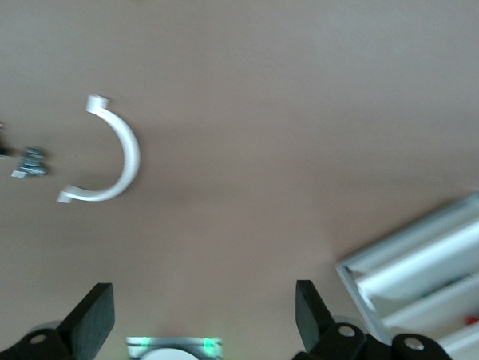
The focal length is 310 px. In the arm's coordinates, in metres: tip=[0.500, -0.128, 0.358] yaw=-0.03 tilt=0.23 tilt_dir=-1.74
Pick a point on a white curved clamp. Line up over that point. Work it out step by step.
White curved clamp: pixel (96, 104)
Going straight down, the gripper lands at: (226, 140)
Offset right in the picture ≈ -0.202 m
Offset up in the picture ≈ 0.063 m
Picture right, in the arm's axes = (cos(yaw), sin(yaw)) = (cos(-0.03), sin(-0.03)) = (1.000, -0.030)
Picture up, in the arm's axes = (-sin(yaw), cos(yaw)) = (0.030, 1.000)
Move = offset right · picture right + offset up · picture up = -0.202 · (1.000, -0.030) + 0.063 · (0.030, 1.000) = (-0.200, 0.069) m
New position = tip + move = (0.500, -0.128) + (-0.200, 0.069) = (0.300, -0.059) m
Length of the move = √((-0.200)² + 0.069²) = 0.212 m
Lined up to begin with (within 0.02 m)? 0.212 ≥ 0.02, so no
